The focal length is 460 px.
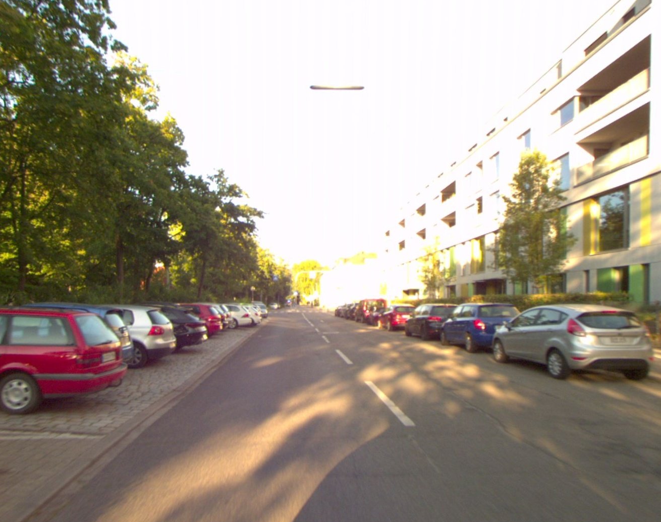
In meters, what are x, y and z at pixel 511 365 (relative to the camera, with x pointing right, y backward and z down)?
(4.50, -11.95, 2.70)

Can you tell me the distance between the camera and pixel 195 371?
11.1m

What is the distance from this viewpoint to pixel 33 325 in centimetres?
593

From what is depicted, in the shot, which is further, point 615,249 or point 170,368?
point 615,249

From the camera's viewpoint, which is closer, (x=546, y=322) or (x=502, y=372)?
(x=546, y=322)

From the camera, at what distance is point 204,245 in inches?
1015

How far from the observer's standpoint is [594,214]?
25390 mm

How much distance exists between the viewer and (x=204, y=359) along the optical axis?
13.1m

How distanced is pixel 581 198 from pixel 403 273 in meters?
39.6

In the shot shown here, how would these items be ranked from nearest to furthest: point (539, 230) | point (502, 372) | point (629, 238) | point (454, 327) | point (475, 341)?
point (502, 372), point (475, 341), point (454, 327), point (629, 238), point (539, 230)

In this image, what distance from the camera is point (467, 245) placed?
41.9m

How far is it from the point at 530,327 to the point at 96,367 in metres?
8.79

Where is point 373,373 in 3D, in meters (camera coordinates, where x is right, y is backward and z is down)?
(0.90, -10.20, 2.54)

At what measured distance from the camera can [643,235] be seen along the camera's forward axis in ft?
71.9

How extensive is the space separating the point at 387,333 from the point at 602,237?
1281 centimetres

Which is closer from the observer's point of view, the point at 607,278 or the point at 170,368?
the point at 170,368

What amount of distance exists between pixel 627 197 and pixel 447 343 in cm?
1332

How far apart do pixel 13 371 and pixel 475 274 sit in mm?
38160

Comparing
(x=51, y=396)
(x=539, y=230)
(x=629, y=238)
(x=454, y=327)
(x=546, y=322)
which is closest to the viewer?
(x=51, y=396)

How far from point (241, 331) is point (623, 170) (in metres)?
20.2

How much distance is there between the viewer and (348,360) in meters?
12.3

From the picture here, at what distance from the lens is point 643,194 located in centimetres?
2208

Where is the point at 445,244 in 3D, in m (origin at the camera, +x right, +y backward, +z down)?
(11.05, -47.30, -1.40)
